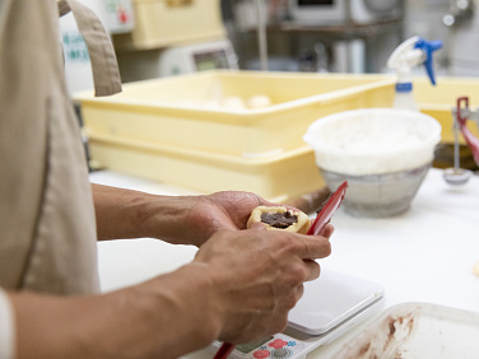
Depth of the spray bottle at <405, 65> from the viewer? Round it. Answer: 137 cm, roughly.
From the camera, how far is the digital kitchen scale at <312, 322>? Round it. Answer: The digital kitchen scale at <312, 322> sits about 96 cm away.
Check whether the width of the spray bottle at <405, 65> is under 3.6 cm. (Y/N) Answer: N.
